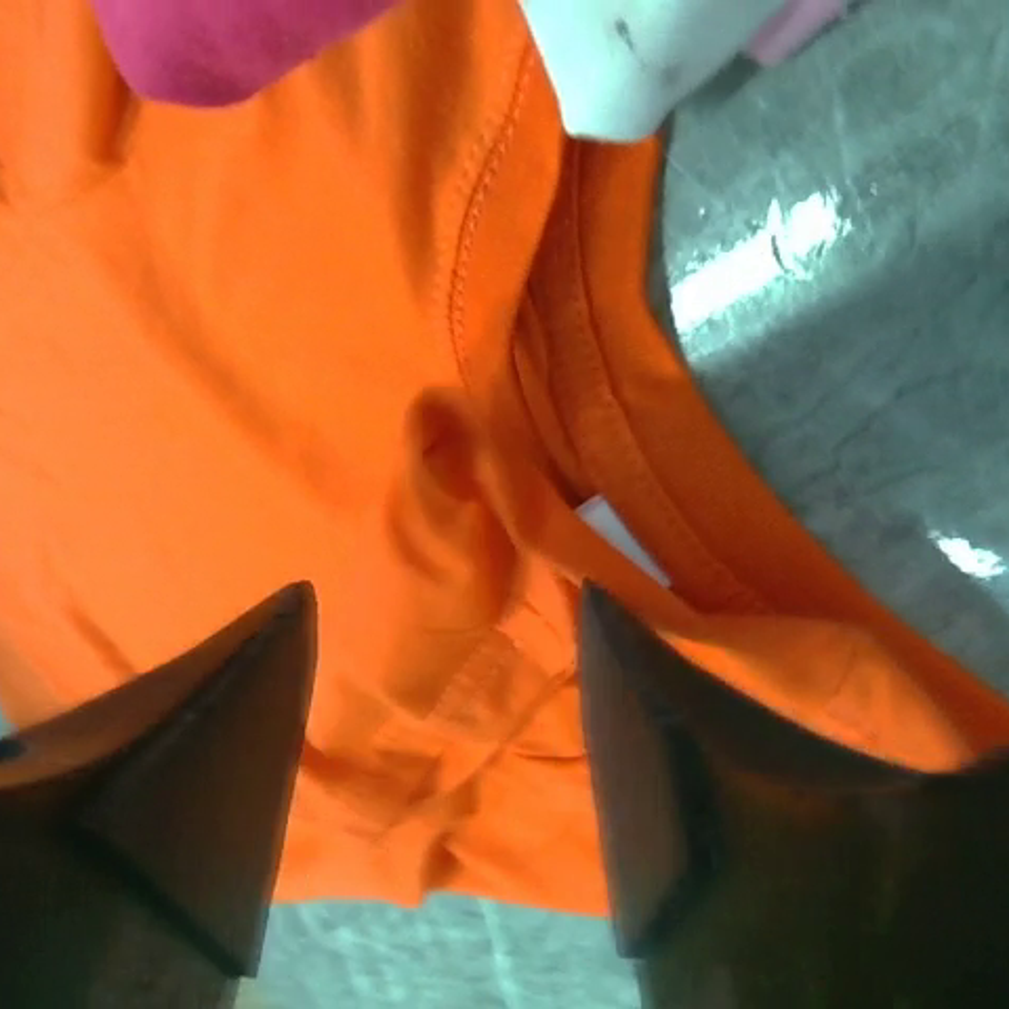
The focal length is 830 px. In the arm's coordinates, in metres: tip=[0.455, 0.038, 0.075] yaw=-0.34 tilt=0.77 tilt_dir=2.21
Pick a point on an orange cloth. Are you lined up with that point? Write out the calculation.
Orange cloth: at (322, 331)
Going straight down, the gripper lands at: (611, 490)
Gap right in the image ≈ -0.089 m
Gap up in the image ≈ 0.023 m
Image right, in the arm's axes = (cos(yaw), sin(yaw)) = (cos(-0.34), sin(-0.34)) = (0.943, -0.333)
Image up, in the arm's axes = (-sin(yaw), cos(yaw)) = (0.333, 0.943)
Move = gap right × image right + gap up × image up = -0.089 × (0.943, -0.333) + 0.023 × (0.333, 0.943) = (-0.076, 0.051) m
New position = tip + move = (0.455, 0.038) + (-0.076, 0.051) = (0.379, 0.089) m
Distance to move = √((-0.076)² + 0.051²) = 0.092 m
Lined up (within 0.02 m)? 0.092 ≥ 0.02, so no
